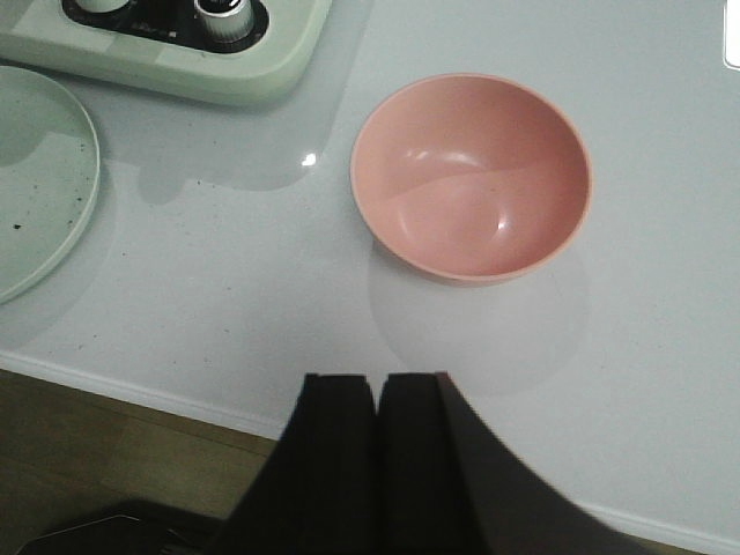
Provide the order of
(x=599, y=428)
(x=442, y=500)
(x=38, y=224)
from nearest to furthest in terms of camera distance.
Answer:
(x=442, y=500) → (x=599, y=428) → (x=38, y=224)

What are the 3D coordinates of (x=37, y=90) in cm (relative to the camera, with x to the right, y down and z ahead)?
(-22.6, -11.9, 39.4)

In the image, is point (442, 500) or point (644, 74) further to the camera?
point (644, 74)

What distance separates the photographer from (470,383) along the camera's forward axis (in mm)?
331

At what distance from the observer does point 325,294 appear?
352 mm

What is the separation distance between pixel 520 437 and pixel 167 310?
0.220 metres

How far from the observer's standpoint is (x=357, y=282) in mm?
355

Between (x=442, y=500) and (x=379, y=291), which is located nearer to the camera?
(x=442, y=500)

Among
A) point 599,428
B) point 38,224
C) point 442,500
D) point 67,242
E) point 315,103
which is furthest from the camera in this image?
point 315,103

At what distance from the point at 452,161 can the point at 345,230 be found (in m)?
0.084

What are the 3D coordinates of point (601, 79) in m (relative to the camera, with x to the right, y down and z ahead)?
(0.171, -0.134, 0.416)

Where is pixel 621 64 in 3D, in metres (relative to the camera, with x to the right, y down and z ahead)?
(0.187, -0.147, 0.422)

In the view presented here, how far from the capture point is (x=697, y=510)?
11.98 inches

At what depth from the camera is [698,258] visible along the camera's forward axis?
0.362m

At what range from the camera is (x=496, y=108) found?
0.356 meters

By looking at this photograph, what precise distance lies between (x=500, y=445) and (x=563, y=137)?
0.287 meters

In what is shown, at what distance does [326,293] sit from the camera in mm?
353

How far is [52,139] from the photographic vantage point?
1.275ft

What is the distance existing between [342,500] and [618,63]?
43.3 cm

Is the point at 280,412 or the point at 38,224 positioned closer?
the point at 280,412

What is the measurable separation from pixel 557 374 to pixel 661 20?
0.967 feet

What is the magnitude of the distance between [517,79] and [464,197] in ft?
0.378

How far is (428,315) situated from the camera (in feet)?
1.138
